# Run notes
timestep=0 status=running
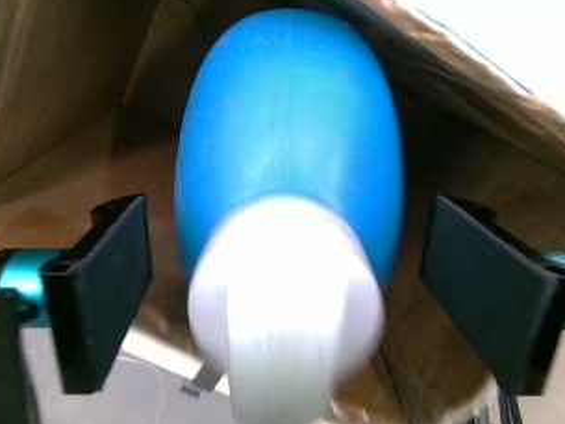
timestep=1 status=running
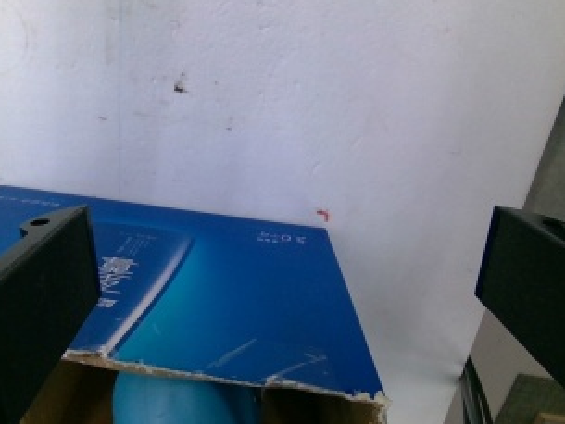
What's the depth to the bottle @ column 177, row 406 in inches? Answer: 6.0
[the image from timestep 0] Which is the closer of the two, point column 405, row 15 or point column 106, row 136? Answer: point column 405, row 15
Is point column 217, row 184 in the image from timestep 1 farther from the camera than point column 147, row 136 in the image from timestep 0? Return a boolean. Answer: True
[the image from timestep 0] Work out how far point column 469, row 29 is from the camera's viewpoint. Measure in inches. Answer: 9.1
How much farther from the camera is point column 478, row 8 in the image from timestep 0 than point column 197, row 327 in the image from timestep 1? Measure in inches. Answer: 2.3
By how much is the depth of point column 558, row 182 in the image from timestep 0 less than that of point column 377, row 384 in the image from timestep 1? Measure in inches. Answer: 1.4
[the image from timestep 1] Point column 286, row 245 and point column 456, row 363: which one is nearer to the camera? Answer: point column 286, row 245
